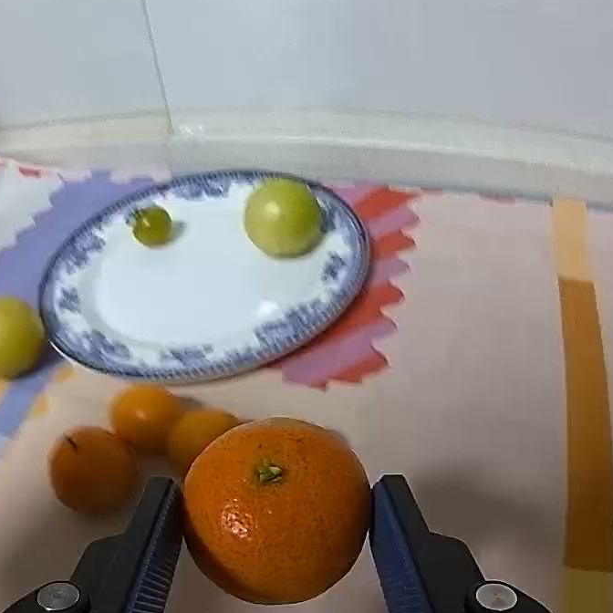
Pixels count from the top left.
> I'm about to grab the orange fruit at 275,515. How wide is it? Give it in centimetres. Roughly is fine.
Roughly 4 centimetres.
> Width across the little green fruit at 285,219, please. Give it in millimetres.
48 millimetres, roughly.
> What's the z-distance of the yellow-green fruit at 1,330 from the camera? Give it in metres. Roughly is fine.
I'd say 0.29 metres.
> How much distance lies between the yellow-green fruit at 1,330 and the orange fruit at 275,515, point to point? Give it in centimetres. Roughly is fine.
Around 25 centimetres, point to point.
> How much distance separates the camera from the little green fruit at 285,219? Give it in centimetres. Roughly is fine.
34 centimetres.
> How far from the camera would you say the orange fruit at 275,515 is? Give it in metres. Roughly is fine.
Somewhere near 0.10 metres.
